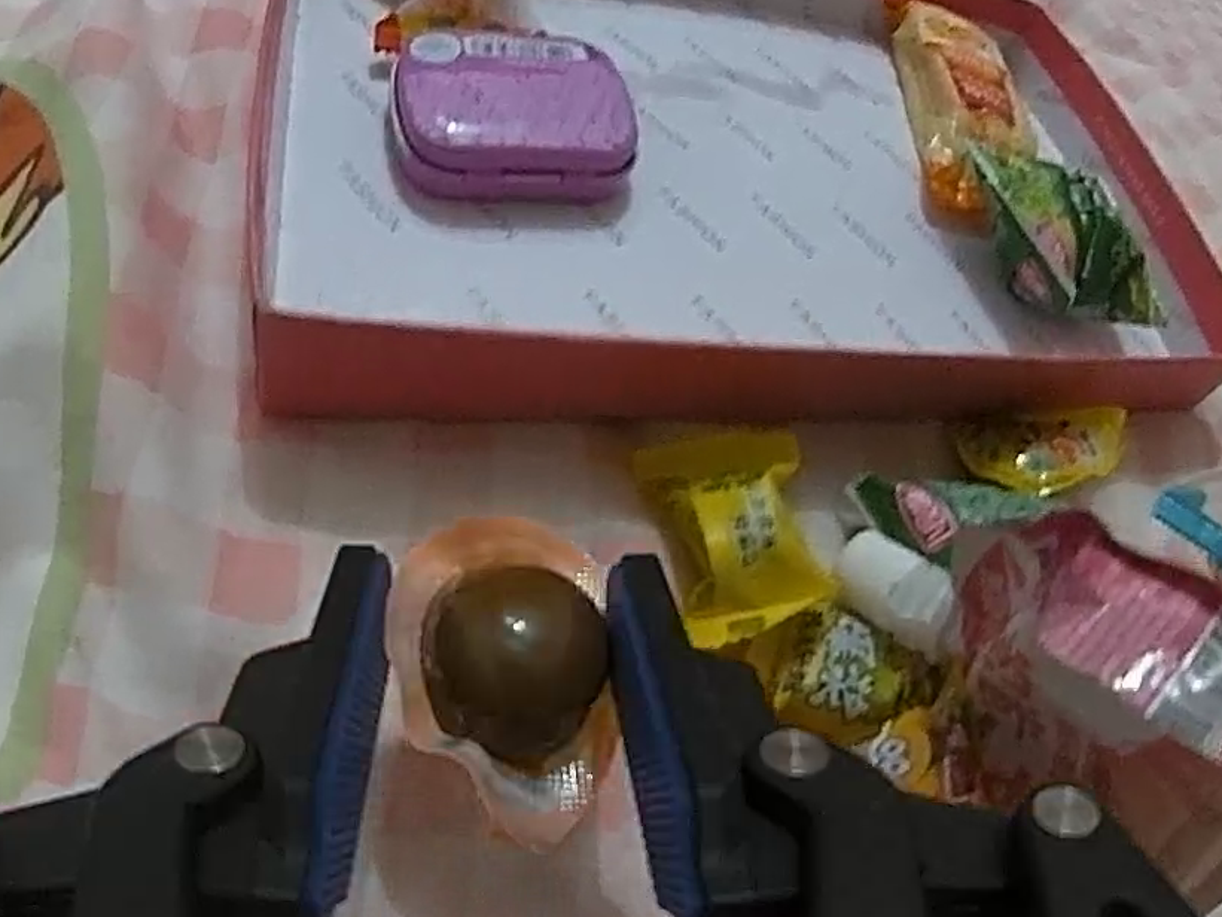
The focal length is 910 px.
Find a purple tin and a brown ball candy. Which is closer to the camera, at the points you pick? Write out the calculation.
Purple tin: pixel (497, 115), depth ≈ 20.7 cm
Brown ball candy: pixel (514, 645), depth ≈ 10.9 cm
Compare the depths: 10.9 < 20.7
Closer to the camera: brown ball candy
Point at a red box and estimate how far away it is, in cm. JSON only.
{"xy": [605, 337], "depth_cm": 15.6}
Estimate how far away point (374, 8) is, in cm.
25.2
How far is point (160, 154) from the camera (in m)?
0.195
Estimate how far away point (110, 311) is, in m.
0.160
